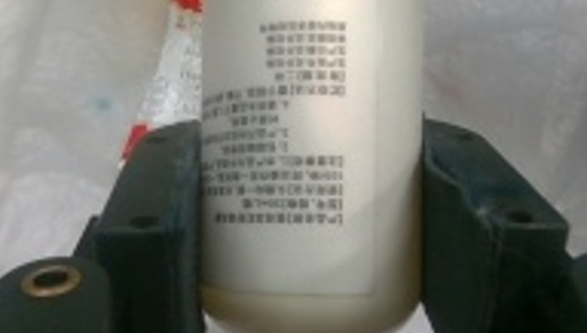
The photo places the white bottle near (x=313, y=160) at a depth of 8.0 cm.
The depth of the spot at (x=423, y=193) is 8.8 cm.
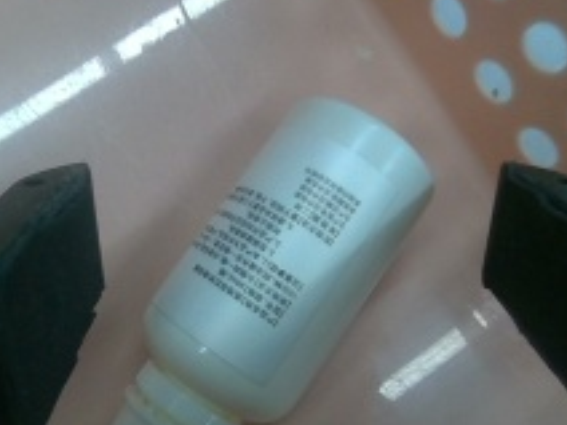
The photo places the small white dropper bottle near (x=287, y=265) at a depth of 9.1 cm.
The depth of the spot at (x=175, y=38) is 12.4 cm.
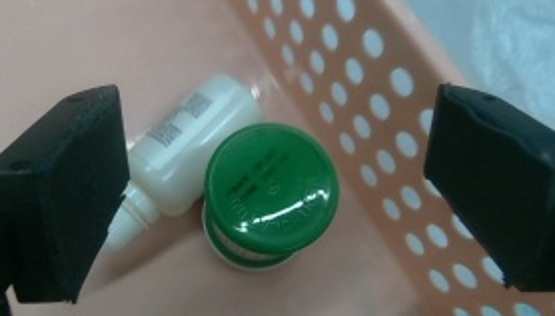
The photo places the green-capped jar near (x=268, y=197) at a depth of 12.8 cm.
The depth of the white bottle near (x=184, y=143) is 15.2 cm.
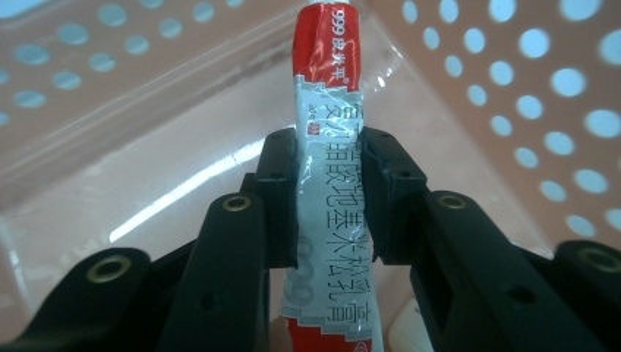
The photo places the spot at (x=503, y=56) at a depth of 10.7 cm.
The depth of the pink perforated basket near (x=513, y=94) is 11.1 cm.
